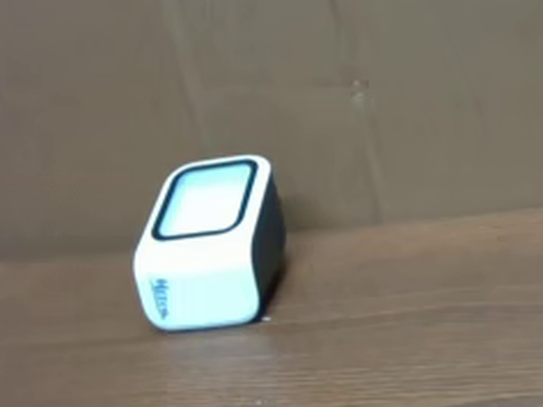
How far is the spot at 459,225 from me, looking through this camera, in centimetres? 60.2 cm.
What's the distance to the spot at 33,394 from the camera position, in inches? 20.9 in.
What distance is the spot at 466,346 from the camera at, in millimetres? 439 mm.
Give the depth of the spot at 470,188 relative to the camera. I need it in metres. 0.607 m.
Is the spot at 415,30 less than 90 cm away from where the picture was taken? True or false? True.
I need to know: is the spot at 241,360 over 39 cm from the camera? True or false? True.
